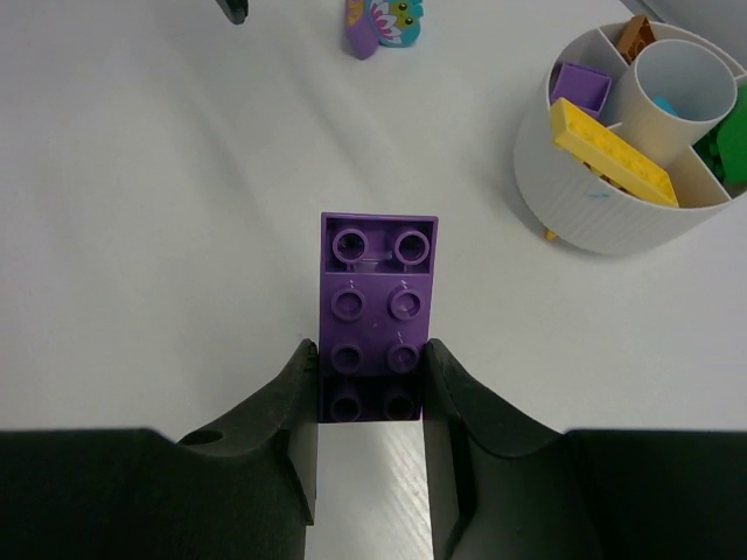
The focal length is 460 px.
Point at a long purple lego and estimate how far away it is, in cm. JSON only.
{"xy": [377, 257], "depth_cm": 13.3}
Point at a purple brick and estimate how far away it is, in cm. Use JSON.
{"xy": [585, 86], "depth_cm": 28.7}
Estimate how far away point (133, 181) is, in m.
0.36
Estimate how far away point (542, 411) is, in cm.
31.2
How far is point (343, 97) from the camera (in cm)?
39.5
